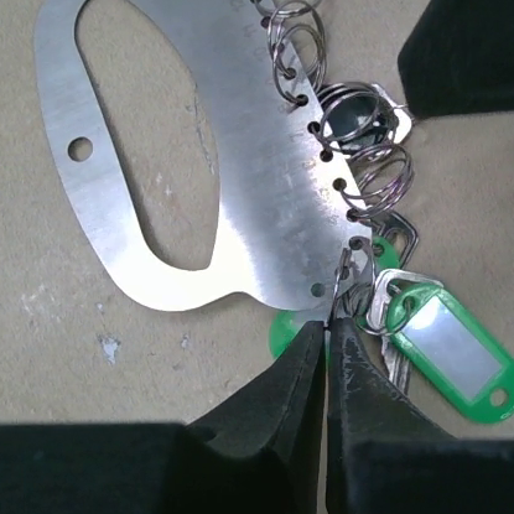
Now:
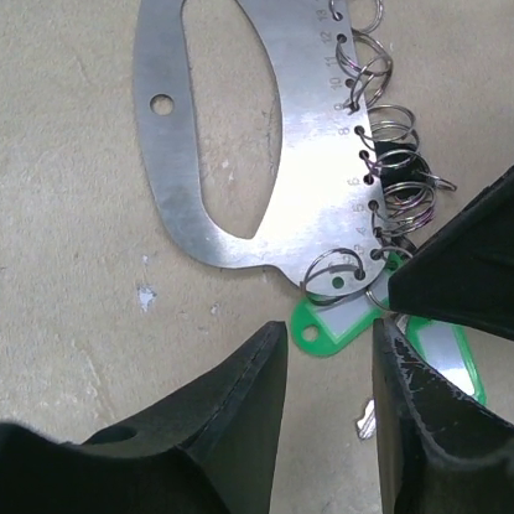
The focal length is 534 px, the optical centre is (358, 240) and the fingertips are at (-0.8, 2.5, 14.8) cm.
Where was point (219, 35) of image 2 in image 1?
[119, 36]
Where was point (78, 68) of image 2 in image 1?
out of view
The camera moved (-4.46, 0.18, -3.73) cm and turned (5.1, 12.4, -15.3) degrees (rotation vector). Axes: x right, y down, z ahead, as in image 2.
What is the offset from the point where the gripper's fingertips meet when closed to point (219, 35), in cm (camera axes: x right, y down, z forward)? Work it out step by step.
Match in image 1: (119, 36)
Lens distortion: small
Corrected for the turn = (119, 36) rotated by (-5.1, -12.4, 15.3) degrees = (42, -7)
Parallax in x = 42 − 219 = -177 px
Pixels from centre = 42 − 358 = -316 px
Depth = (focal length × move right − pixels from centre × move ahead) ÷ parallax = (534 × (-4.46) − (-316) × (-3.73)) ÷ (-177) = (-2381.64 − 1178.68) ÷ (-177) = -3560.32 ÷ (-177) = 20.1 cm
Right of the camera = (x − centre x) × depth ÷ focal length = (219 − 358) × 20.1 ÷ 534 = -5.2 cm
Down from the camera = (y − centre y) × depth ÷ focal length = (35 − 240) × 20.1 ÷ 534 = -7.7 cm
From the fingertips = (right, down, depth) − fingertips = (-5.2, -7.7, 20.1) − (-0.8, 2.5, 14.8) = (-4.4, -10.2, 5.3) cm
Between the fingers? no
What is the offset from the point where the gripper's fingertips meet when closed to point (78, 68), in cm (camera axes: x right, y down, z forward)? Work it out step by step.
Match in image 1: out of view, so can't triangulate
Depth by eye ≈ 18.3 cm
Right of the camera = (x − centre x) × depth ÷ focal length = (78 − 358) × 18.3 ÷ 534 = -9.6 cm
Down from the camera = (y − centre y) × depth ÷ focal length = (68 − 240) × 18.3 ÷ 534 = -5.9 cm
From the fingertips = (right, down, depth) − fingertips = (-9.6, -5.9, 18.3) − (-0.8, 2.5, 14.8) = (-8.8, -8.4, 3.5) cm
Between the fingers? no
